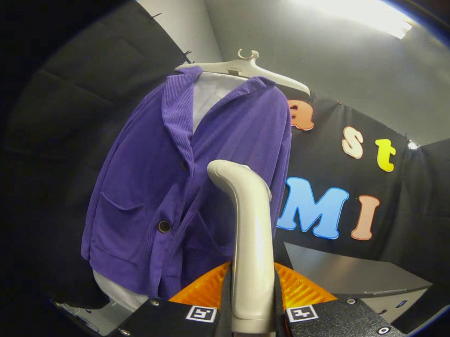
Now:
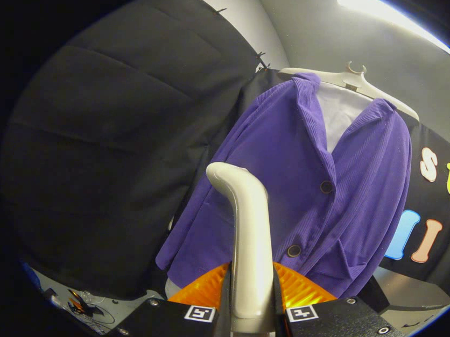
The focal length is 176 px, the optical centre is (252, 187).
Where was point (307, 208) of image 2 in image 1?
[169, 186]
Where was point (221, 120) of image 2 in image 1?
hidden
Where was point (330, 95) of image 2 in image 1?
[208, 82]
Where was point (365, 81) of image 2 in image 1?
[254, 66]
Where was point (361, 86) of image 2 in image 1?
[244, 70]
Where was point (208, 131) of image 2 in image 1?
hidden
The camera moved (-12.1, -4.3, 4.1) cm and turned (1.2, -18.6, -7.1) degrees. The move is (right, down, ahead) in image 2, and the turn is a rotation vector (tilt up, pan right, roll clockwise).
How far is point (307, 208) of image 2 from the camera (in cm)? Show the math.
In image 1: (169, 186)
Lens distortion: too large to triangulate
Estimated depth ≈ 24.7 cm
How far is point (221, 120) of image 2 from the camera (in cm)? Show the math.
In image 1: hidden, so can't triangulate
Estimated depth ≈ 87.7 cm
